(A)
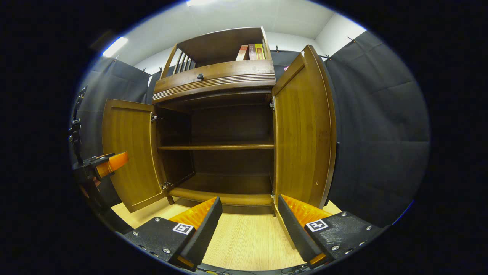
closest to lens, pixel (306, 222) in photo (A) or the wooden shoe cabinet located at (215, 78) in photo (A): Pixel (306, 222) in photo (A).
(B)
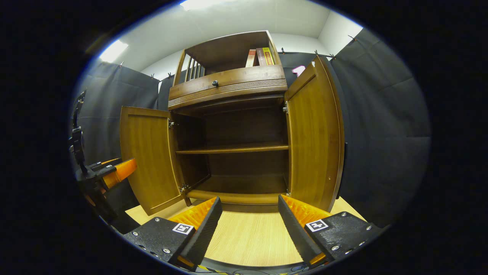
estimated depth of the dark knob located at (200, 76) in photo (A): 25.6 cm.
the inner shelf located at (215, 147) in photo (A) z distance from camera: 28.5 cm.
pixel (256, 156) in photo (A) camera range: 52.3 cm.
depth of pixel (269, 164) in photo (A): 52.0 cm.
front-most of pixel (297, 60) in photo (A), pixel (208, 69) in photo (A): Pixel (297, 60) in photo (A).
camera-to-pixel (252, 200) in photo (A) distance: 31.7 cm.
